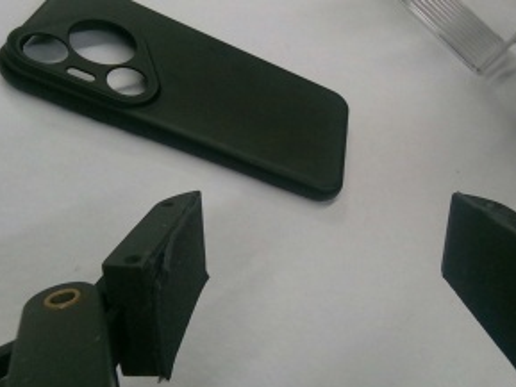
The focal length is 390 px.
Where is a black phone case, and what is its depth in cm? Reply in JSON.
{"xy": [224, 106], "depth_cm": 19.4}
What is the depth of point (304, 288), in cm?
17.5
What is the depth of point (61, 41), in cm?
17.3
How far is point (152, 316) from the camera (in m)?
0.068
